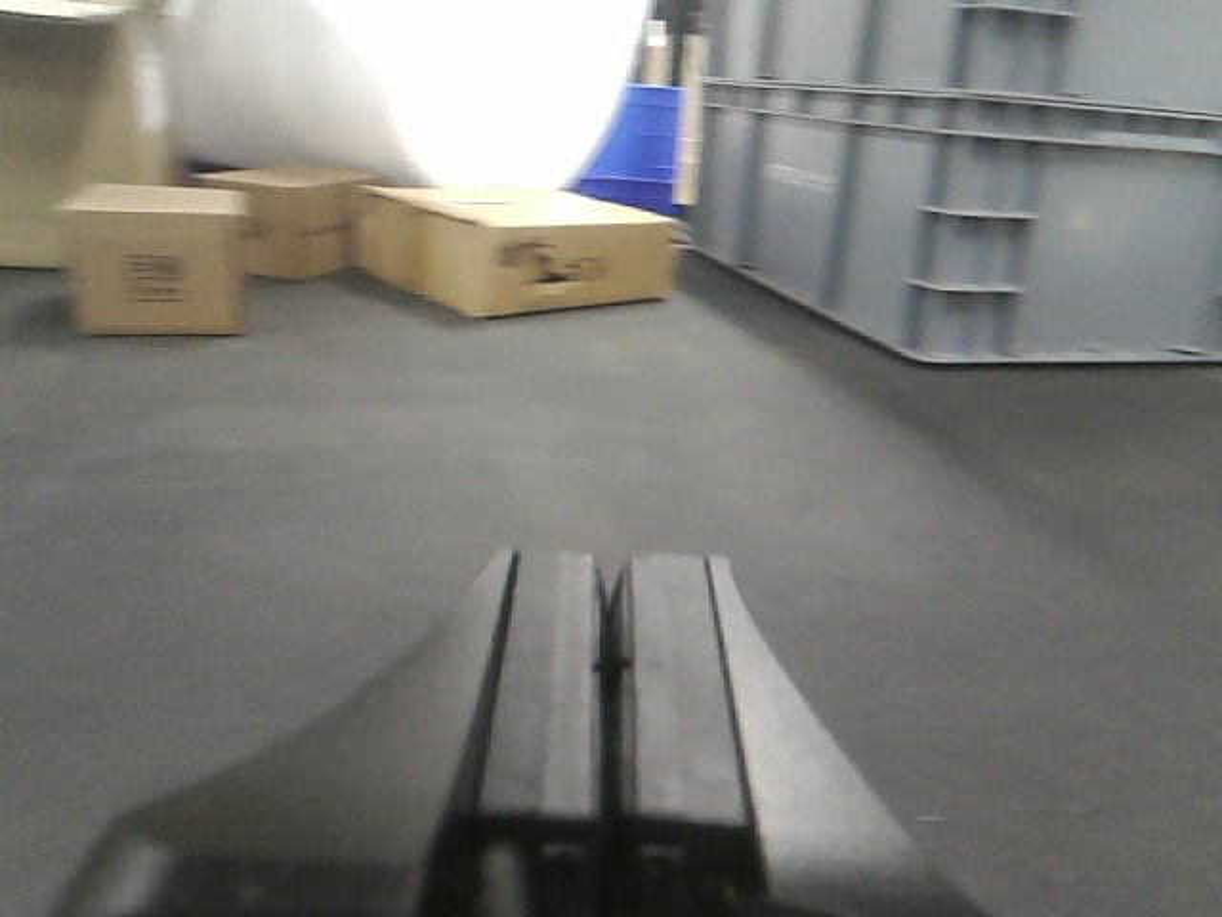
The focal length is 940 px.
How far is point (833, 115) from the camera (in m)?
0.967
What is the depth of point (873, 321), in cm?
110.8
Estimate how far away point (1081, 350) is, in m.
1.051
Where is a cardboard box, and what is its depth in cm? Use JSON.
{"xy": [155, 253], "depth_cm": 88.9}
